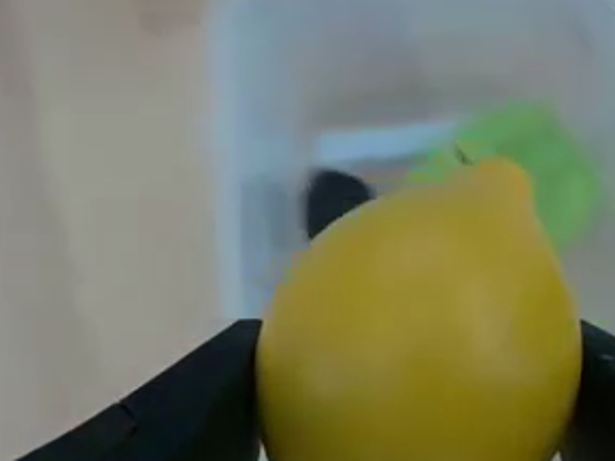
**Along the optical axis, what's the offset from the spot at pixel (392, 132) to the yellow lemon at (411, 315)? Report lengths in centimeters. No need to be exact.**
-17 cm

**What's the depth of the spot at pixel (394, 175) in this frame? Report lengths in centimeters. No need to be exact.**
25 cm

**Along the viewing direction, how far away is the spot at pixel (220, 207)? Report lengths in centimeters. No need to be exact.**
25 cm

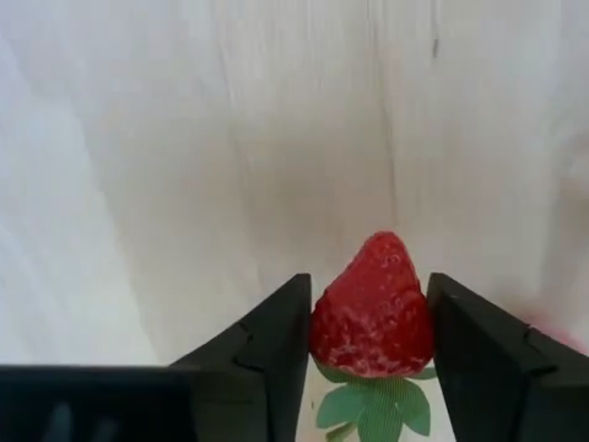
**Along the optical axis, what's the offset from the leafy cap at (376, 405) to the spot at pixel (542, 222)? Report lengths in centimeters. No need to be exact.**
2 cm

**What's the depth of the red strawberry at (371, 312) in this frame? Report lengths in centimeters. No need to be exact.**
8 cm

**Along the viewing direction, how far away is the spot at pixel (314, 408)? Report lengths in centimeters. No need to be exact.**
15 cm

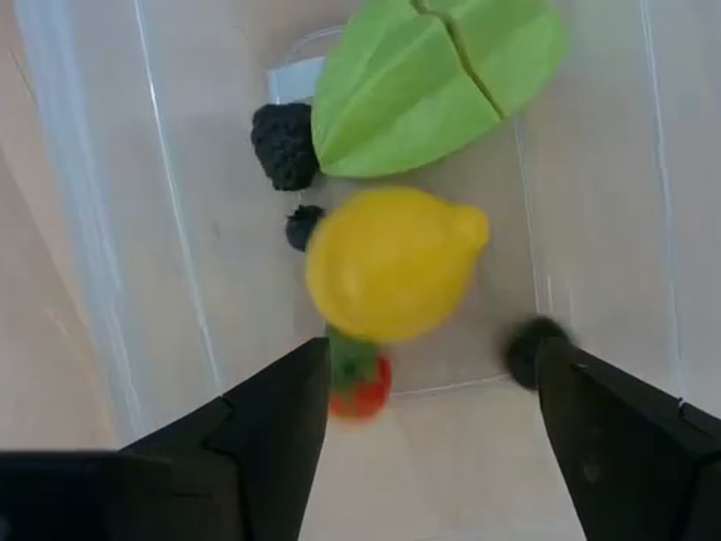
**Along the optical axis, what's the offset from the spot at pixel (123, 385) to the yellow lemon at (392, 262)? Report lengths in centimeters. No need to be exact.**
-5 cm

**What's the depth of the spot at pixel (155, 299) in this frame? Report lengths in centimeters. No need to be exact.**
18 cm

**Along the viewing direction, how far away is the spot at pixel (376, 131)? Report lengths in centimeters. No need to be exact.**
13 cm

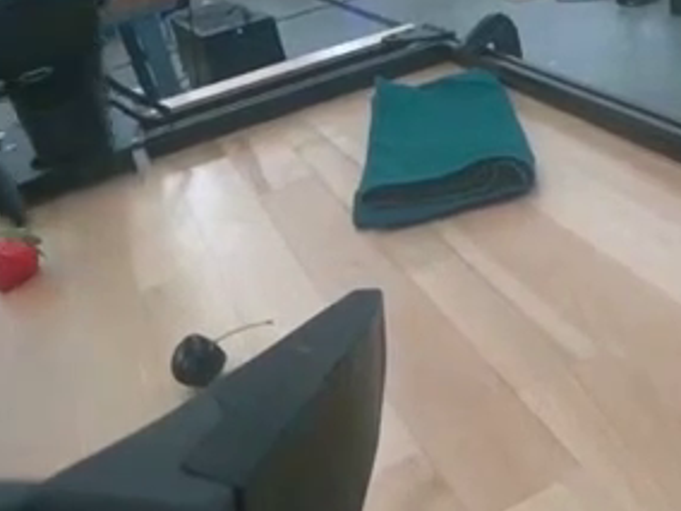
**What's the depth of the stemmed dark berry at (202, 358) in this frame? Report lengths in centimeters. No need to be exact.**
40 cm

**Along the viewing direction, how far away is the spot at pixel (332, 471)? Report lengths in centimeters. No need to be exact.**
9 cm

